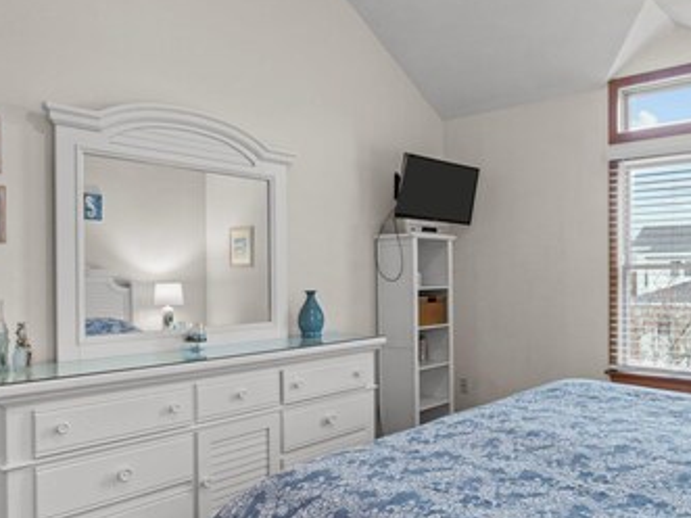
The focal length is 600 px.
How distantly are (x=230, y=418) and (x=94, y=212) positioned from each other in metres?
1.14

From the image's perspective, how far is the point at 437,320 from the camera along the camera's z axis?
4.44m

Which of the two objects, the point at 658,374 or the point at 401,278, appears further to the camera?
the point at 401,278

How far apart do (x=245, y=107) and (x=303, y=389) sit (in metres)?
1.68

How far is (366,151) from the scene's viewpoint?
4372 millimetres

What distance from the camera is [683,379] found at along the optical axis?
3415 mm

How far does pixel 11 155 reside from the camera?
2.93m

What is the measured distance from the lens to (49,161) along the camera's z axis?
3017mm

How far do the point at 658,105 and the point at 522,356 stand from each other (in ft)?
6.58

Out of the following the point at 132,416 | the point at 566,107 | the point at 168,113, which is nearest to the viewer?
the point at 132,416

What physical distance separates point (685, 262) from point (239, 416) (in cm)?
280

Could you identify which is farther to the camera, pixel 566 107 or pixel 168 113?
pixel 566 107

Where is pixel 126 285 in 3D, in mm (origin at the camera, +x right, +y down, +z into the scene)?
(-1009, 133, 3171)

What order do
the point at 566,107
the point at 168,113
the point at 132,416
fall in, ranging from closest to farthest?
1. the point at 132,416
2. the point at 168,113
3. the point at 566,107

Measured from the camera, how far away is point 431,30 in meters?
4.20

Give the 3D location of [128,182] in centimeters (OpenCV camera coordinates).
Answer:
(-100, -36, 319)

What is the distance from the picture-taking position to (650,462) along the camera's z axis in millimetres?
1580

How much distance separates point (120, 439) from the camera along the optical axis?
2.61 meters

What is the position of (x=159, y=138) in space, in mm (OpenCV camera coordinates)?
(-882, -591, 3287)

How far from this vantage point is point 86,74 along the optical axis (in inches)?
124

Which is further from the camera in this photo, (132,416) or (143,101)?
(143,101)

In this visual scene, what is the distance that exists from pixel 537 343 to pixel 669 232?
123 centimetres

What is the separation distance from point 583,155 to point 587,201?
1.07 ft
